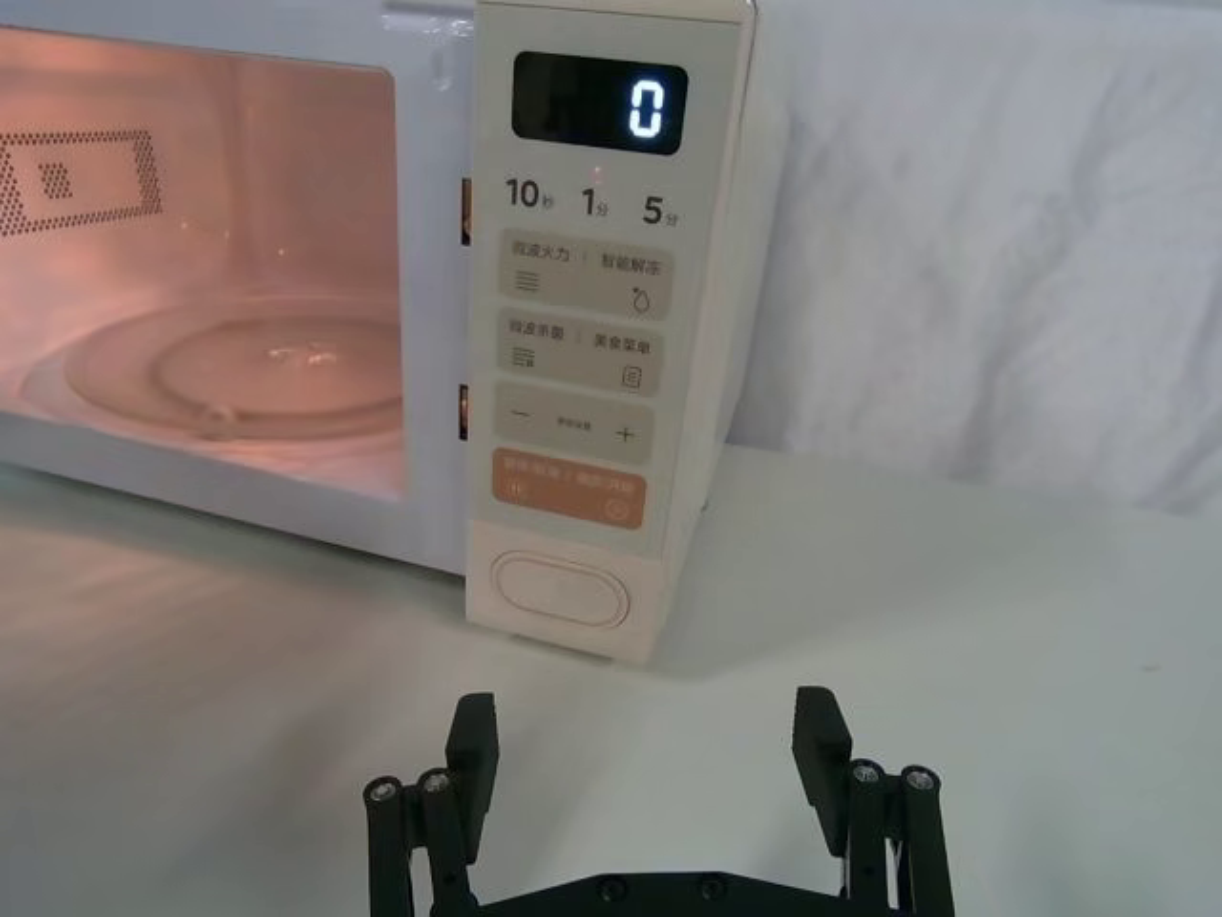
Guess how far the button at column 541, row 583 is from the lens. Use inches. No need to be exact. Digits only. 12
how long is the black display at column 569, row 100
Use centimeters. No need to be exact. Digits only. 5
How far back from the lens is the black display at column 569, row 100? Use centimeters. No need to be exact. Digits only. 22
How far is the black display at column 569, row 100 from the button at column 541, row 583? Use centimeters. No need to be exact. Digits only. 17
